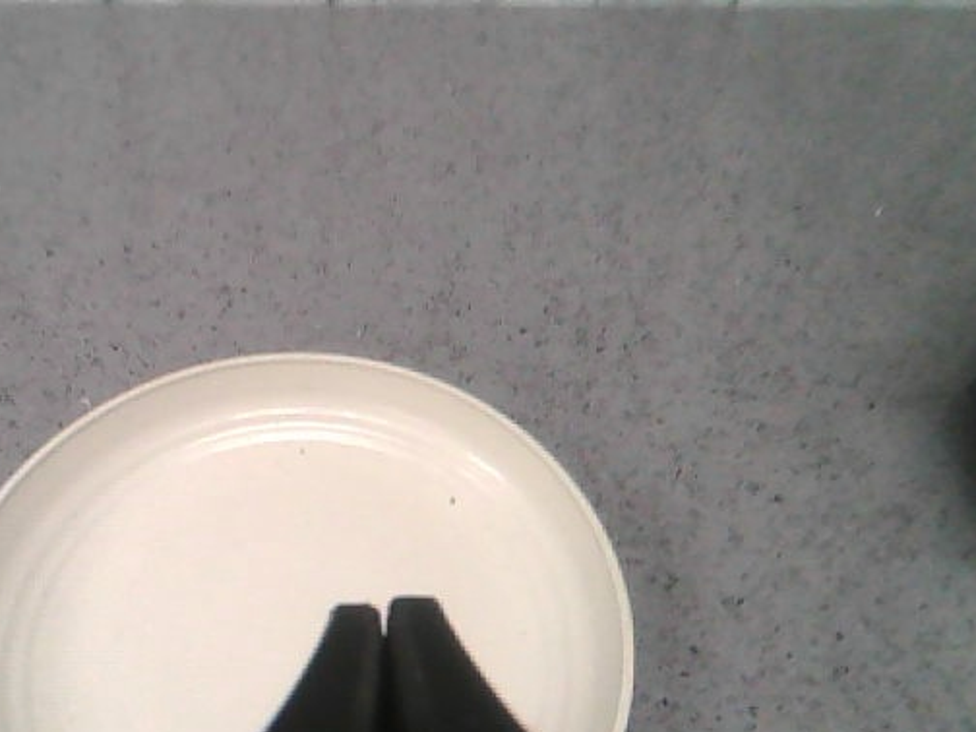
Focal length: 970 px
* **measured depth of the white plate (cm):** 30.7
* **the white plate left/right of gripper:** left
